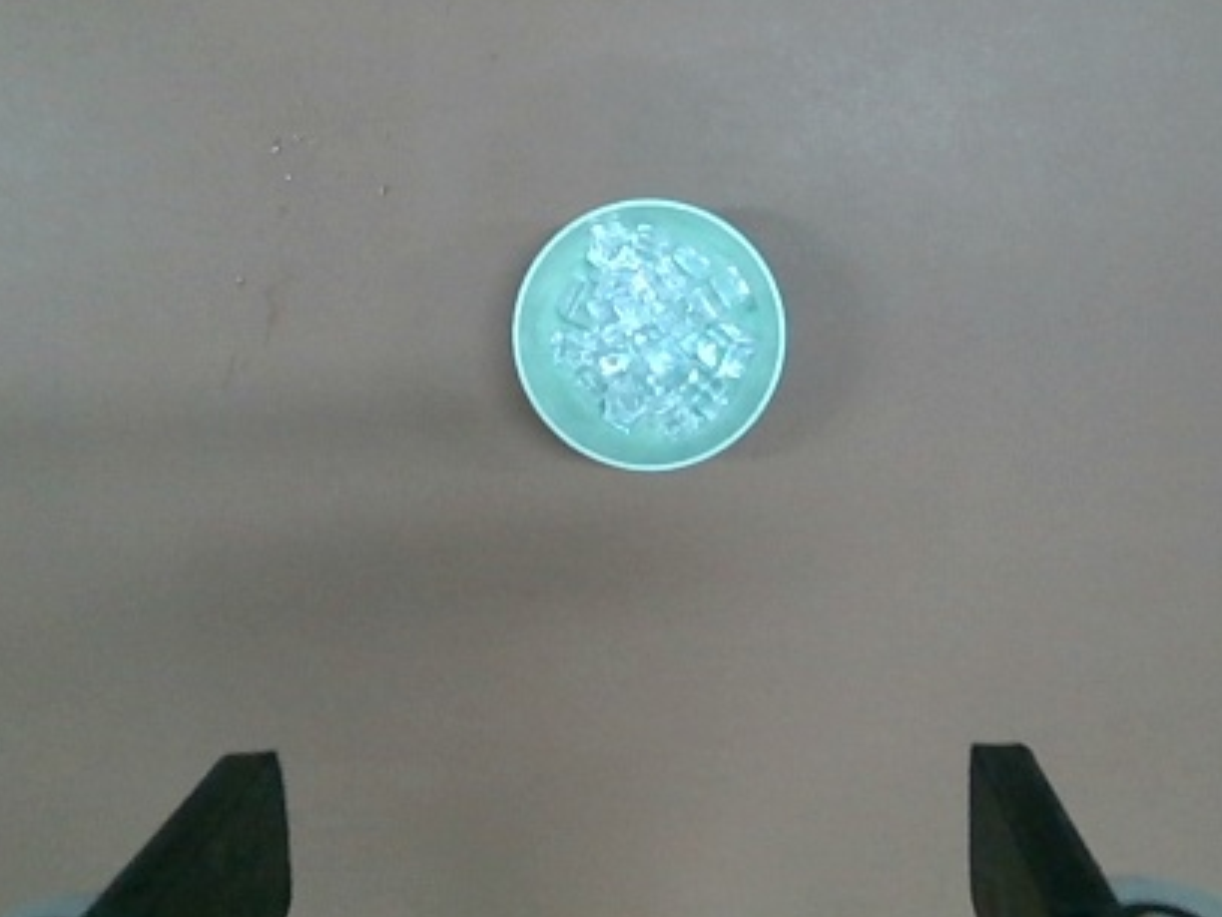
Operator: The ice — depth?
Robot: 0.602m
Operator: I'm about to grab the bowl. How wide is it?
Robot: 0.138m
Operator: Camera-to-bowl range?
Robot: 0.599m
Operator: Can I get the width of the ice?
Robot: 0.102m
